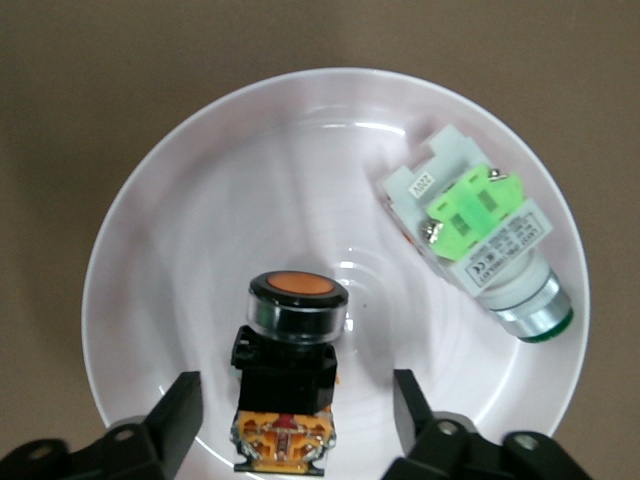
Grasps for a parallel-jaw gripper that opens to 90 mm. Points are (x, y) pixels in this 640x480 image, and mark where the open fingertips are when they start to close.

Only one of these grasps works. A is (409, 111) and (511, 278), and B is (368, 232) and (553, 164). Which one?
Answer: B

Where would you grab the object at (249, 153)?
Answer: [[412, 302], [436, 63]]

